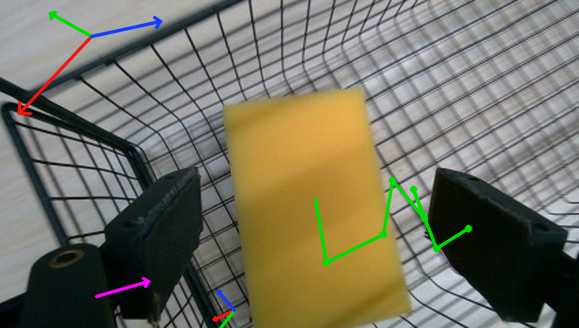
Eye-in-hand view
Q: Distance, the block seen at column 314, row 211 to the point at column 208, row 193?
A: About 6.5 cm.
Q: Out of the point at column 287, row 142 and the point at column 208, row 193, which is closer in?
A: The closer one is the point at column 287, row 142.
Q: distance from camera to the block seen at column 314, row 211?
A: Somewhere near 13.1 cm.
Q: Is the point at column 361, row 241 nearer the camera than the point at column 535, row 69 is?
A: yes
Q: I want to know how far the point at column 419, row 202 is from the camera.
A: Roughly 16.8 cm.
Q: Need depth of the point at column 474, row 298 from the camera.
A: I'd estimate 16.1 cm.
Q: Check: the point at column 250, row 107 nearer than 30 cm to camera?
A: yes
